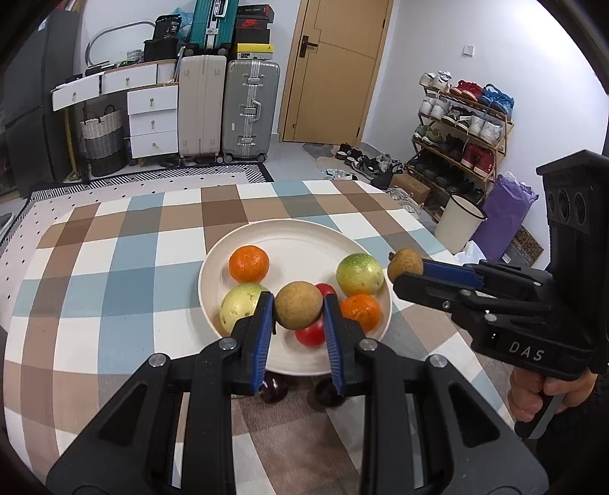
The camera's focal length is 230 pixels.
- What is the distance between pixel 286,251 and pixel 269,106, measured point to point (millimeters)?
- 1639 mm
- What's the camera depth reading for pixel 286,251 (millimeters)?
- 332 mm
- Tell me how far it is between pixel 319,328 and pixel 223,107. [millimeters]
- 1748 mm
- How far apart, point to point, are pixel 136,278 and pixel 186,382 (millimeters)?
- 255 mm
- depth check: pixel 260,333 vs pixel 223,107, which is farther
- pixel 223,107
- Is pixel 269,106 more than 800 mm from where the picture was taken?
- yes
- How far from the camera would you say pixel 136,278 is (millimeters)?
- 250 mm
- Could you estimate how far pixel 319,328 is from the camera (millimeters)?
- 214 mm
